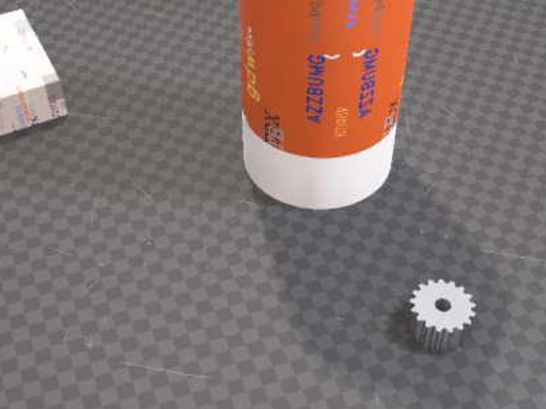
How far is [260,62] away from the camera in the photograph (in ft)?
1.409

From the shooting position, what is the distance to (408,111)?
54.4 centimetres

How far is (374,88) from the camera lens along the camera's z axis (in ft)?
1.418

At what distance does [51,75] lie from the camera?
0.522 meters

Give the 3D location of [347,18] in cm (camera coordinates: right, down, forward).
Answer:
(3.4, -8.5, 39.3)

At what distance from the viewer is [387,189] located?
498 millimetres

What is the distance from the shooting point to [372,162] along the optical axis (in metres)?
0.475

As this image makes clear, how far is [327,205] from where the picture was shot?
1.593ft

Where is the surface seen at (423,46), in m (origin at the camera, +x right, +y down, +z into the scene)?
(0.103, -0.108, 0.590)

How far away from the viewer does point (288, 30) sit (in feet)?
1.321

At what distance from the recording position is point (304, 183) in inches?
18.66
